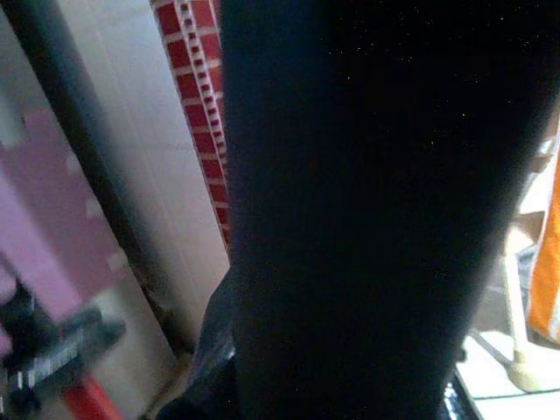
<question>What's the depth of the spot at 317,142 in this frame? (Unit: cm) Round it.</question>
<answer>The depth is 5 centimeters.</answer>
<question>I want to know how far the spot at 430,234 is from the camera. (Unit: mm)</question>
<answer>Close to 52 millimeters.</answer>
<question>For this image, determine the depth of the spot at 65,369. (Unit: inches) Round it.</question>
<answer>I'd say 8 inches.</answer>
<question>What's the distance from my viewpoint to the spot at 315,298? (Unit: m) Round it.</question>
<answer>Depth: 0.06 meters.</answer>
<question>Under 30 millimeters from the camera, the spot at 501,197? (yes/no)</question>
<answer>No.</answer>
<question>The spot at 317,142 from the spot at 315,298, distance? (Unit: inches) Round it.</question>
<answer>approx 1 inch</answer>
